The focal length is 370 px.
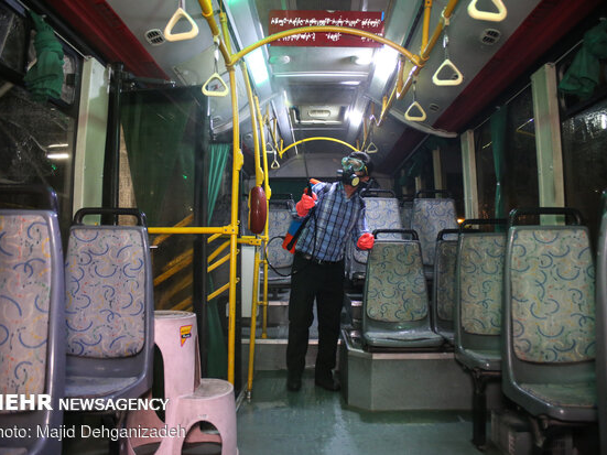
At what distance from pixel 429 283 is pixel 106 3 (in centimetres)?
426

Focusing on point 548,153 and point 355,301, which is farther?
point 355,301

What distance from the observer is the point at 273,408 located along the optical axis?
2920mm

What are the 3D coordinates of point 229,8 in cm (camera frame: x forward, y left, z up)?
(369, 74, 221)

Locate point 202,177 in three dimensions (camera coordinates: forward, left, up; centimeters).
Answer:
(283, 78, 38)

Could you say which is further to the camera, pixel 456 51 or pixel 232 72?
pixel 456 51

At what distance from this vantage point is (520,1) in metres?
2.96

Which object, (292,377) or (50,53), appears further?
(292,377)

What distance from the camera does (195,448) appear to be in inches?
82.4

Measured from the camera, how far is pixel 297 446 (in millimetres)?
2320

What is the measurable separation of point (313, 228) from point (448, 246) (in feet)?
4.16

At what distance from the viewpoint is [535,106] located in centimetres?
366

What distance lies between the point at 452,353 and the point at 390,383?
0.55 meters

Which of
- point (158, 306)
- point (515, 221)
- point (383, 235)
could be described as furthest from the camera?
point (383, 235)

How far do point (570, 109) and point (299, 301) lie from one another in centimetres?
301

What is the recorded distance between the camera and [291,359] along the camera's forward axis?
11.0ft

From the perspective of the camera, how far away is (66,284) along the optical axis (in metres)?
1.85

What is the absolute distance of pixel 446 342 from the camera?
2978 millimetres

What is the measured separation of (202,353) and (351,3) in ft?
12.7

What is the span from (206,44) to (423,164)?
17.9 ft

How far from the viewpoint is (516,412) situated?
7.57ft

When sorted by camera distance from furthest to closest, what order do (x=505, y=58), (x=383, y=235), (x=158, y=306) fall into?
(x=383, y=235)
(x=505, y=58)
(x=158, y=306)

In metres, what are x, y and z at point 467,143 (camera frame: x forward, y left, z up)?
(5.52, -2.48, 1.26)
